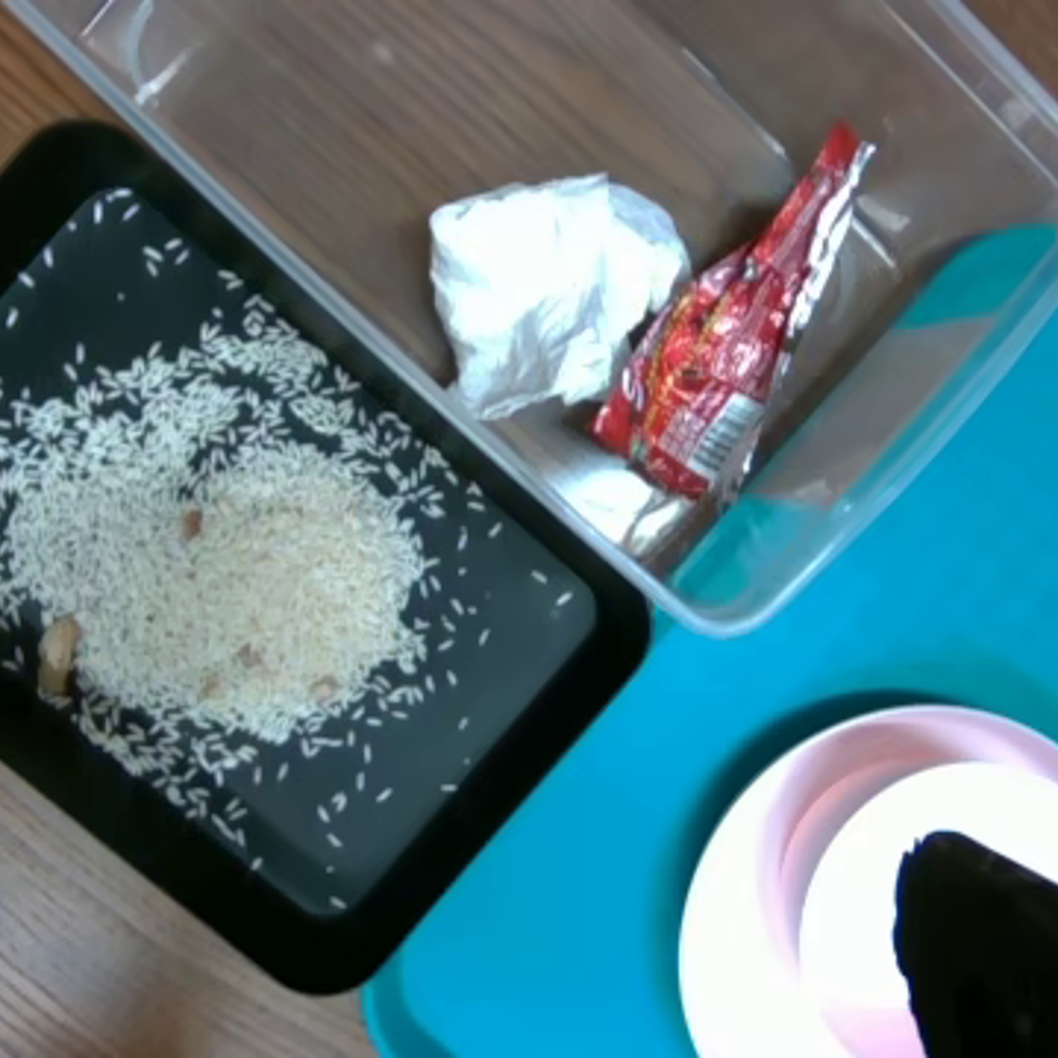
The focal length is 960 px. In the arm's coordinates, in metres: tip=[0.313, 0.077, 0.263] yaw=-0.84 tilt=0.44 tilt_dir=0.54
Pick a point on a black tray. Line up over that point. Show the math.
Black tray: pixel (315, 912)
Going straight down, the gripper lands at: (383, 603)
Gap right in the image ~ -0.025 m
Gap up in the image ~ -0.119 m
Image right, in the arm's axes = (cos(yaw), sin(yaw)) = (cos(-0.84), sin(-0.84)) = (0.667, -0.745)
Image up, in the arm's axes = (-sin(yaw), cos(yaw)) = (0.745, 0.667)
Move = gap right * image right + gap up * image up = -0.025 * (0.667, -0.745) + (-0.119) * (0.745, 0.667) = (-0.105, -0.061) m
Target = tip + move = (0.313, 0.077) + (-0.105, -0.061) = (0.208, 0.016) m
Length of the move = sqrt((-0.105)**2 + (-0.061)**2) = 0.121 m
Already lined up (within 0.02 m)? 0.121 >= 0.02, so no
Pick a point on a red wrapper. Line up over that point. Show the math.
Red wrapper: pixel (683, 412)
Going straight down, the gripper lands at: (383, 603)
Gap right in the image ~ 0.102 m
Gap up in the image ~ 0.070 m
Image right, in the arm's axes = (cos(yaw), sin(yaw)) = (cos(-0.84), sin(-0.84)) = (0.667, -0.745)
Image up, in the arm's axes = (-sin(yaw), cos(yaw)) = (0.745, 0.667)
Move = gap right * image right + gap up * image up = 0.102 * (0.667, -0.745) + 0.070 * (0.745, 0.667) = (0.120, -0.029) m
Target = tip + move = (0.313, 0.077) + (0.120, -0.029) = (0.433, 0.048) m
Length of the move = sqrt(0.120**2 + (-0.029)**2) = 0.123 m
Already lined up (within 0.02 m)? 0.123 >= 0.02, so no
